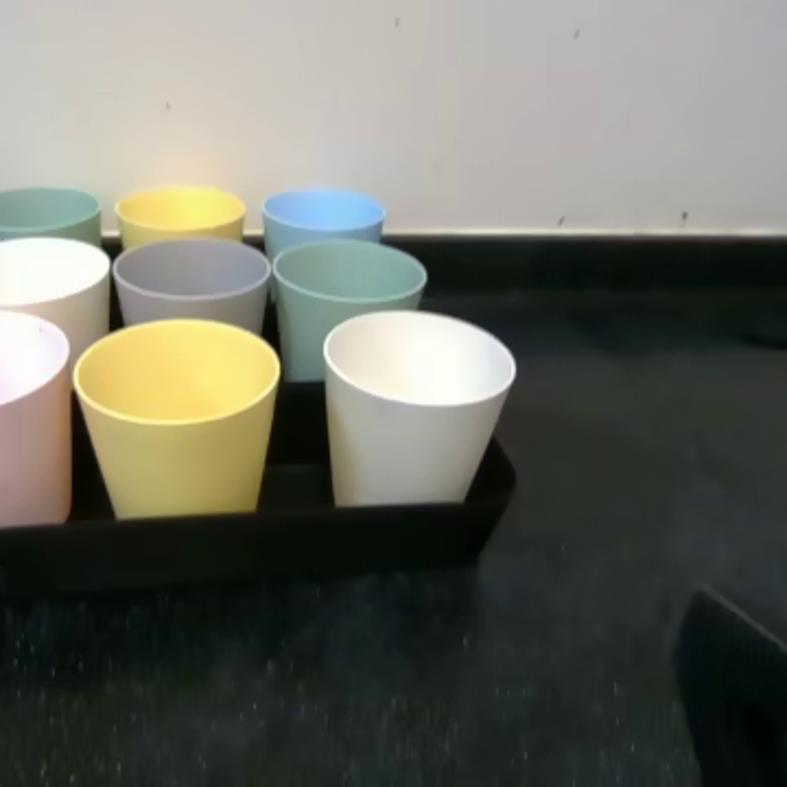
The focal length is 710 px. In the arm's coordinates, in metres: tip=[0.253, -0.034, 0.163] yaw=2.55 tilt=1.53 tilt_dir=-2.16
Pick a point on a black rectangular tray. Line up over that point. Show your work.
Black rectangular tray: pixel (167, 545)
Where the gripper would land: below the picture
Gap right in the picture ≈ -0.055 m
Gap up in the picture ≈ 0.136 m
Picture right, in the arm's axes = (cos(yaw), sin(yaw)) = (cos(2.55), sin(2.55)) = (-0.830, 0.558)
Picture up, in the arm's axes = (-sin(yaw), cos(yaw)) = (-0.558, -0.830)
Move = gap right · picture right + gap up · picture up = -0.055 · (-0.830, 0.558) + 0.136 · (-0.558, -0.830) = (-0.030, -0.144) m
New position = tip + move = (0.253, -0.034) + (-0.030, -0.144) = (0.223, -0.178) m
Distance to move = √((-0.030)² + (-0.144)²) = 0.147 m
Lined up before the move (within 0.02 m)? 0.147 ≥ 0.02, so no
